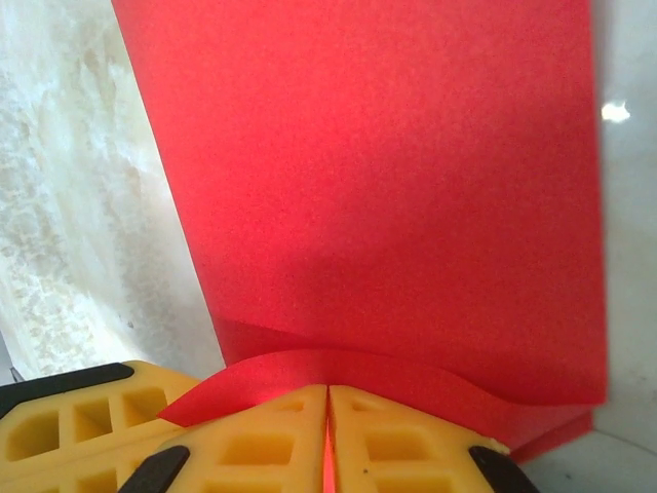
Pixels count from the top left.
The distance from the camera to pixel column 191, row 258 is 11.7 centimeters.
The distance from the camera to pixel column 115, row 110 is 12.3 centimeters.
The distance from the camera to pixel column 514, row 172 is 5.2 centimeters.
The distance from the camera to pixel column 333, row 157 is 7.1 centimeters.
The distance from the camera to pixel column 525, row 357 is 5.9 centimeters.
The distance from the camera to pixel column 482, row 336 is 6.3 centimeters.
